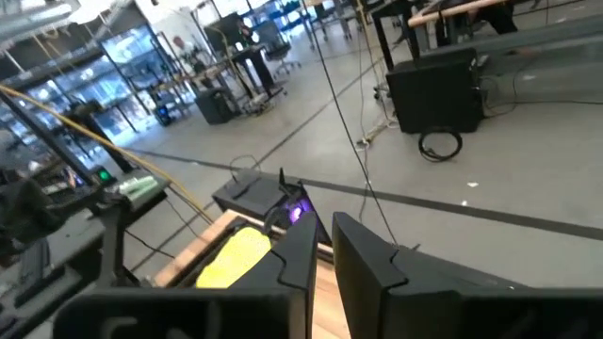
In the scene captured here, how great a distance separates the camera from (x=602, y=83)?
2219mm

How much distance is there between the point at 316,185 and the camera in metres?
2.640

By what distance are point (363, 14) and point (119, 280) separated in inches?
117.09

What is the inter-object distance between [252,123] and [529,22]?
3490 millimetres

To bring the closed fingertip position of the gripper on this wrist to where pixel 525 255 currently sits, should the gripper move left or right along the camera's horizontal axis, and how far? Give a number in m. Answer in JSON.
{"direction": "right", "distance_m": 1.059}

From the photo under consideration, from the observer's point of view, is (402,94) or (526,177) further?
(402,94)

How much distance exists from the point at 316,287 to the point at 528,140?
211.5 cm

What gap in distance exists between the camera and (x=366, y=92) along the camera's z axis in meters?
3.875

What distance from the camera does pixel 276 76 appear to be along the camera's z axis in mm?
5569

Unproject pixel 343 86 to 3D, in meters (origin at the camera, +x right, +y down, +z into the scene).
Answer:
(0.647, -1.224, 4.439)

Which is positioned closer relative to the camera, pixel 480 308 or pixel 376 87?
pixel 480 308

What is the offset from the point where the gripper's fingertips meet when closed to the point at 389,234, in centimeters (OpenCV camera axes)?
(54.3, 37.1, 175.8)

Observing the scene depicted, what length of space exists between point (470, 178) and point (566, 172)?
0.487m

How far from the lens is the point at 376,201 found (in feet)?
7.108

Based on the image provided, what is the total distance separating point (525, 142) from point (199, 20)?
15.489ft

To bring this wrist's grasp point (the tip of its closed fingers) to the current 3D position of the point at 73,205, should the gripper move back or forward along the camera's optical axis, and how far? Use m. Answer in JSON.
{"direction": "forward", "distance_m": 0.501}

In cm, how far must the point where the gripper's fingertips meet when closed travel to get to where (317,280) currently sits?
62.4

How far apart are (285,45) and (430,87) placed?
3.489 m

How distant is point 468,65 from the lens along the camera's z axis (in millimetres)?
2111

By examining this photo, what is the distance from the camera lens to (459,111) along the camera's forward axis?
2.343m

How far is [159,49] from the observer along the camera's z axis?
501.0 cm

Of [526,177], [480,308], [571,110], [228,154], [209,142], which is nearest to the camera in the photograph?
[480,308]

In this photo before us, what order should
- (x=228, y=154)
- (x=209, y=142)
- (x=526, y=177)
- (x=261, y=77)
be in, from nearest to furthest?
(x=526, y=177) → (x=228, y=154) → (x=209, y=142) → (x=261, y=77)

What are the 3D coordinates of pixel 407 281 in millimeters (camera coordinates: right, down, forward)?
(22, 22, 62)

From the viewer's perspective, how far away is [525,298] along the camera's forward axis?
1.44 inches

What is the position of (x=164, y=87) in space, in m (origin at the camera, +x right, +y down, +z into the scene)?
(-2.270, -1.419, 5.179)

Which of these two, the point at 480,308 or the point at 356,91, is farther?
the point at 356,91
